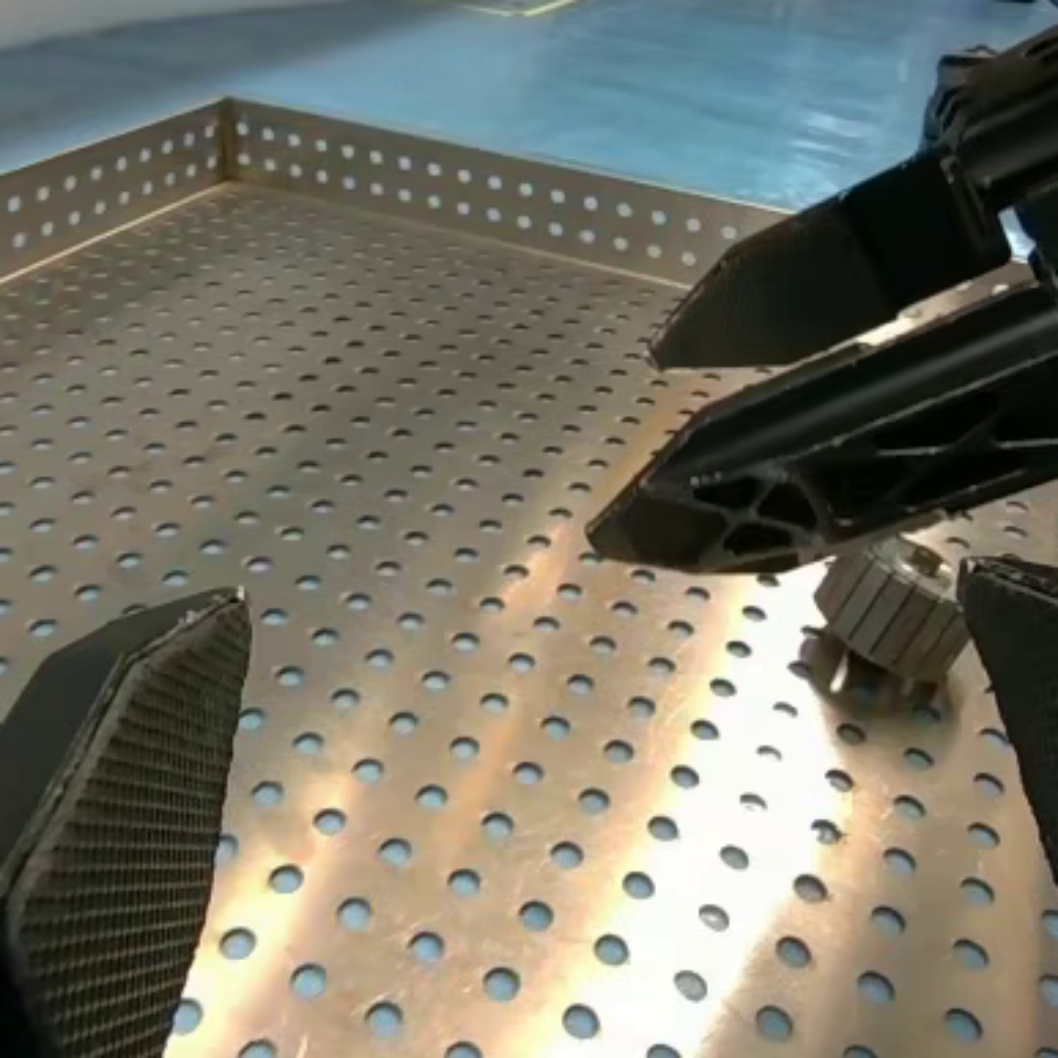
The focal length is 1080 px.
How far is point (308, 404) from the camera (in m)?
0.34
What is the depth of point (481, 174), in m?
0.45
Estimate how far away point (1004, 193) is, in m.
0.14
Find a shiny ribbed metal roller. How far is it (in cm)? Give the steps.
Position in the image: (889, 604)
Opposite edges: (867, 659), (928, 549)
Apparent size = √((928 - 867)² + (659 - 549)²) = 126 px
Actual size ≈ 2.9 cm
Depth = focal length × actual size / apparent size = 1080 × 2.9 / 126 = 24.9 cm
